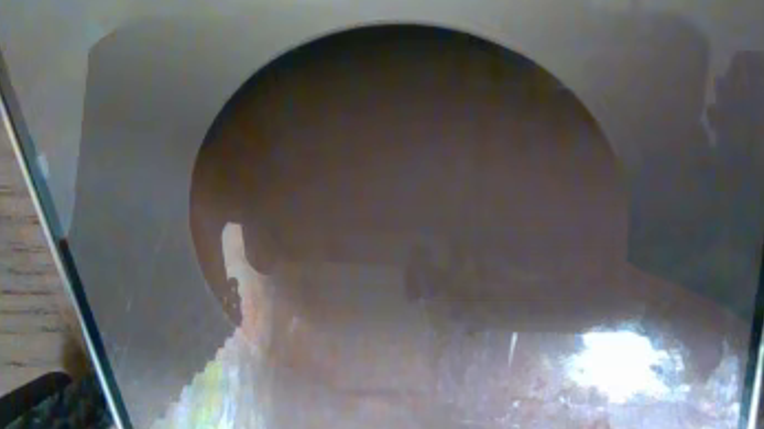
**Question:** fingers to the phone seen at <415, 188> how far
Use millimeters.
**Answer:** about 39 mm

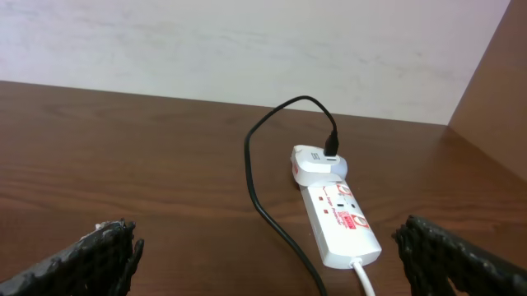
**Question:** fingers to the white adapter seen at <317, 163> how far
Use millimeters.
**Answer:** about 253 mm

